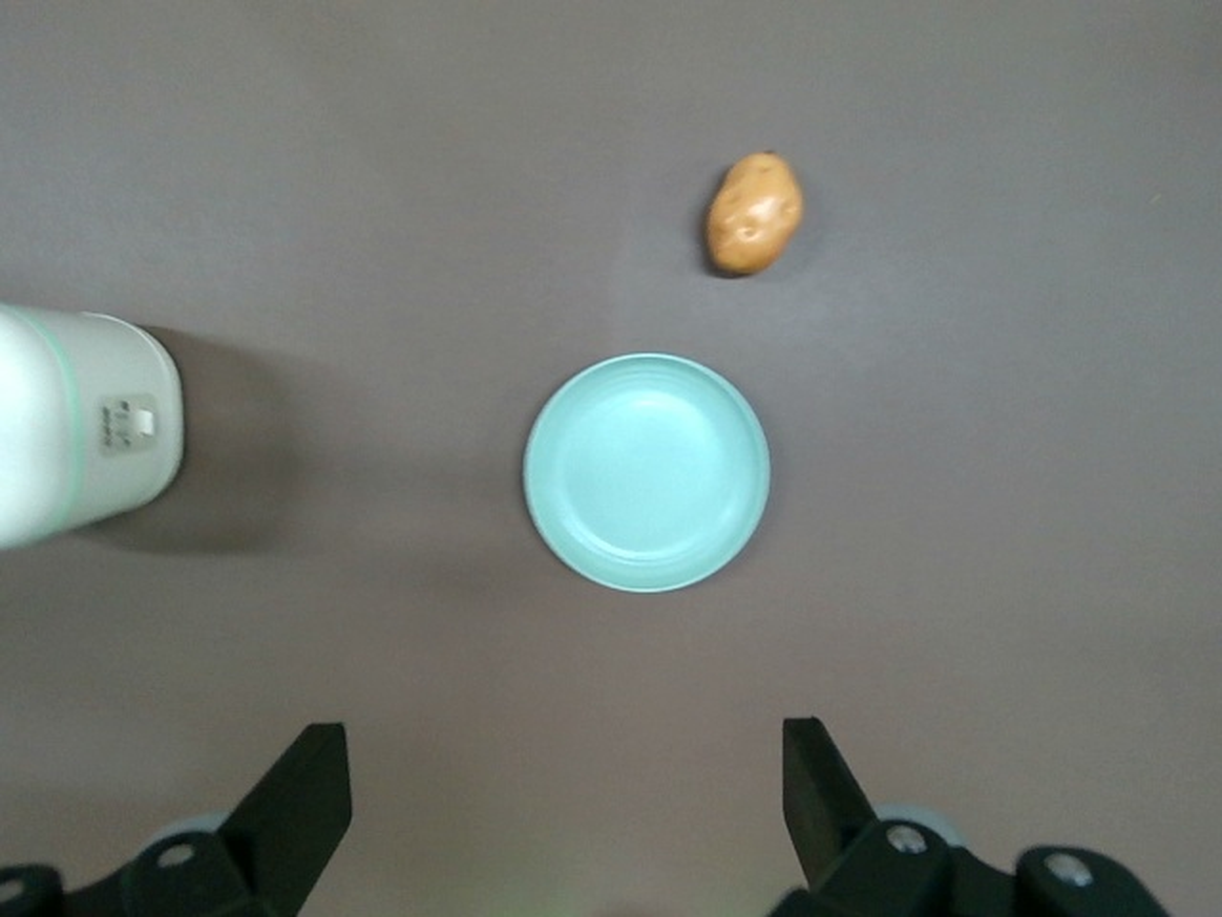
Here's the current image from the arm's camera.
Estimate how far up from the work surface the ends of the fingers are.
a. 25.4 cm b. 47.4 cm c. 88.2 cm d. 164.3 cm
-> b.
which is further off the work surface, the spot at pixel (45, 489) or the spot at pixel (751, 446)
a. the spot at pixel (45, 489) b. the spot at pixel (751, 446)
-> a.
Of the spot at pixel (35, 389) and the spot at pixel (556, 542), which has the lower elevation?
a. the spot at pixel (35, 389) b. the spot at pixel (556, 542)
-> b.
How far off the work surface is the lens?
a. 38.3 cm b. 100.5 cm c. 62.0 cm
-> c.
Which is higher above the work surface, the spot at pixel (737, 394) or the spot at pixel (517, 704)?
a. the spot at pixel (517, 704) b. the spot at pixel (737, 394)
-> b.
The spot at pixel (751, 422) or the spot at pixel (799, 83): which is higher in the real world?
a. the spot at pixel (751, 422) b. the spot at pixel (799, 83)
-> a.
